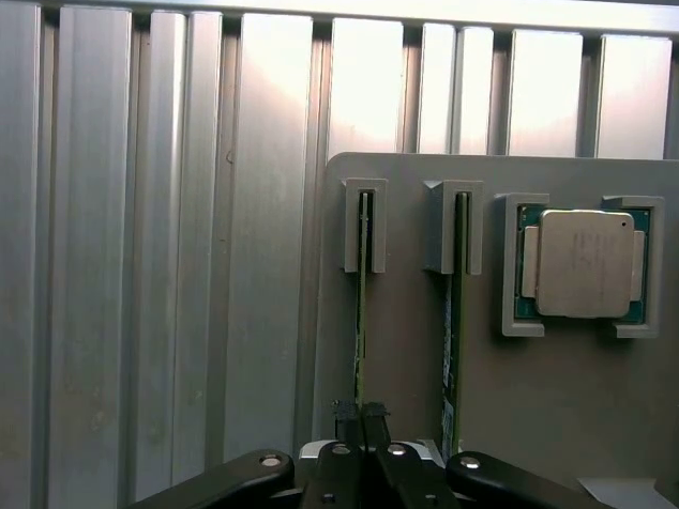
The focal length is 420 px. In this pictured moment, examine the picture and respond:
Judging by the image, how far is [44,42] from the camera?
7.32 inches

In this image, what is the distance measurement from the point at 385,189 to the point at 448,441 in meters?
0.103

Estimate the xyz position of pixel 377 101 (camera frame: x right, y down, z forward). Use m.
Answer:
(0.017, -0.068, 0.185)

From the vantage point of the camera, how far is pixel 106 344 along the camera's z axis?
187mm

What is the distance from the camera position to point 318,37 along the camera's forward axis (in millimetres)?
188

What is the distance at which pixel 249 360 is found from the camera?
0.614ft

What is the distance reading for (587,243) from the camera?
166mm

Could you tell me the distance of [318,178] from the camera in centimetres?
18.7

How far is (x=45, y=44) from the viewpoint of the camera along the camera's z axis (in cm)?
18.6

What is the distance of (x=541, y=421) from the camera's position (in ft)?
0.597

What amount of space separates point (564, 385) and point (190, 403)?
166 millimetres

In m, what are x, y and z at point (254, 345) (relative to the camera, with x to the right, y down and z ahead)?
(-0.038, 0.041, 0.187)

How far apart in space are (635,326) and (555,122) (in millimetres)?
93

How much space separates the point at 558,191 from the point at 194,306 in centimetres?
16.6

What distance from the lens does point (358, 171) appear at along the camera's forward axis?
18.0 cm

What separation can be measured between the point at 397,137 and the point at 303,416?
0.430ft

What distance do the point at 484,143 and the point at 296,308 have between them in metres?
0.111

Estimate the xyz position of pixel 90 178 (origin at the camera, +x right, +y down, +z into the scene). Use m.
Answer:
(-0.110, -0.034, 0.185)
